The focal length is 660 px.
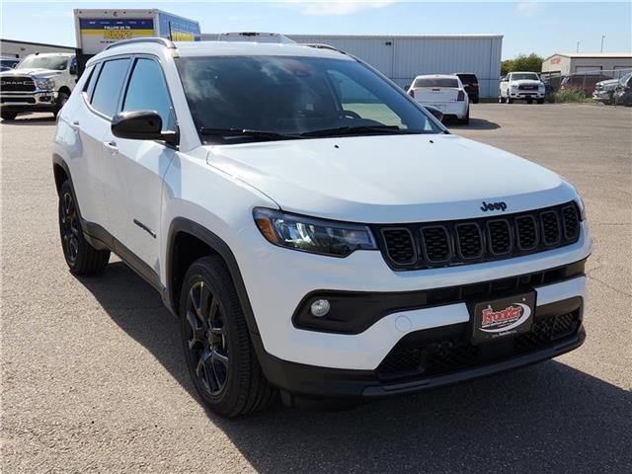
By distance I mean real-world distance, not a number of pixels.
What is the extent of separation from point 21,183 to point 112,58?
19.9ft

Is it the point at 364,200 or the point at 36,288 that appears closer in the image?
the point at 364,200

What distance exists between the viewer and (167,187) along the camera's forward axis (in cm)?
354

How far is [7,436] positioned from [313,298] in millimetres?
1726

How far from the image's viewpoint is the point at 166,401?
3.51m

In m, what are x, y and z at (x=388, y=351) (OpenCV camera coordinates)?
(0.30, 0.46, 2.68)

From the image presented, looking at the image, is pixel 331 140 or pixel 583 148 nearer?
pixel 331 140

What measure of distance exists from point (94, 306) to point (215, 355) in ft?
6.90

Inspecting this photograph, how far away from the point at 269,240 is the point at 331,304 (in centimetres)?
37

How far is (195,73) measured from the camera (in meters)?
3.88

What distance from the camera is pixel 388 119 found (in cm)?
421

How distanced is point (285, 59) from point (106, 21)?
1823cm

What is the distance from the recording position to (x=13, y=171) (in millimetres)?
11383

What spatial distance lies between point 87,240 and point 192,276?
2.23 meters

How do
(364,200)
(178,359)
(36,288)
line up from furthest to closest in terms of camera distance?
1. (36,288)
2. (178,359)
3. (364,200)

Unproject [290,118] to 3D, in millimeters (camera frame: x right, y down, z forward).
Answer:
(-148, -700, 3867)

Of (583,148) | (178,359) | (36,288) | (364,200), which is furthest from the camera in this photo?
(583,148)

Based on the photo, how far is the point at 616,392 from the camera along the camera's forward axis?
142 inches

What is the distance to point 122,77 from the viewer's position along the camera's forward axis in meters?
4.65

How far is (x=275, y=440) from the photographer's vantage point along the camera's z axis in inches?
123

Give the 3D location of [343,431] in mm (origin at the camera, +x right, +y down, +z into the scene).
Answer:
(133, 949, 3215)

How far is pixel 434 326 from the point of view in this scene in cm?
269

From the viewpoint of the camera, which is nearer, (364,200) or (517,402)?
(364,200)
